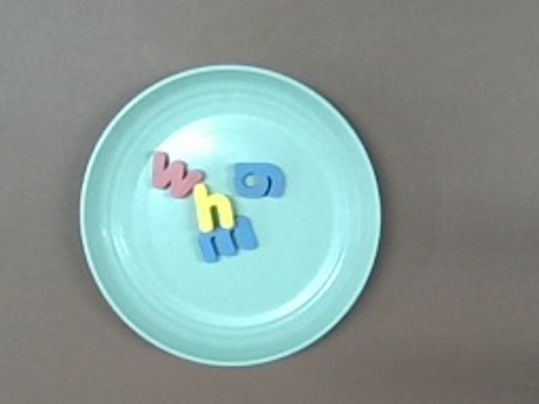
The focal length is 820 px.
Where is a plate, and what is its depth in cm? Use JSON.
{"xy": [231, 195], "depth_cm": 55.9}
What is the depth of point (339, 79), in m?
0.55
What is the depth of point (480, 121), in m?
0.56
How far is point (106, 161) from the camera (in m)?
0.54
